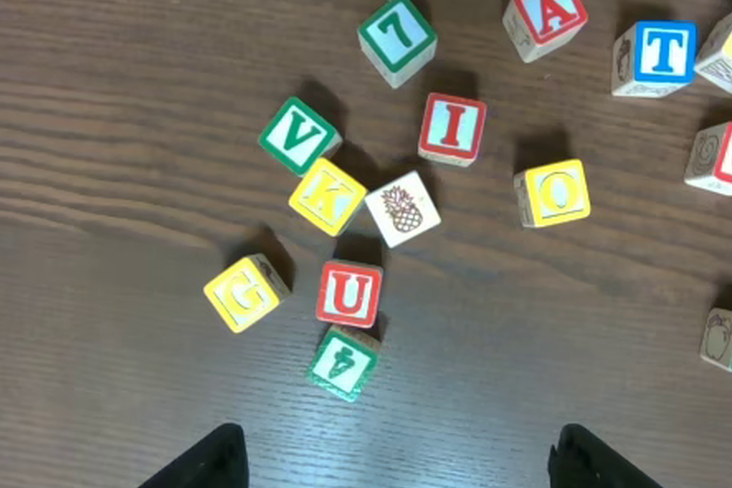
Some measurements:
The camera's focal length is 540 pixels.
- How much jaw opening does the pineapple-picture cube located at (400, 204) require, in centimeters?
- Around 3.0 cm across.
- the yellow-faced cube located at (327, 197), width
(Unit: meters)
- It measures about 0.032 m.
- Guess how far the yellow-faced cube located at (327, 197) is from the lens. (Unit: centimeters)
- Roughly 27.5 cm from the viewpoint.
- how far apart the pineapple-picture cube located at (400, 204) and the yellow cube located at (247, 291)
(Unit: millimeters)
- It comes to 92 mm.
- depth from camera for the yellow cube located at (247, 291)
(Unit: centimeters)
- It's 27.9 cm away.
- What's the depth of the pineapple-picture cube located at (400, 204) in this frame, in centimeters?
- Estimated at 27.4 cm.
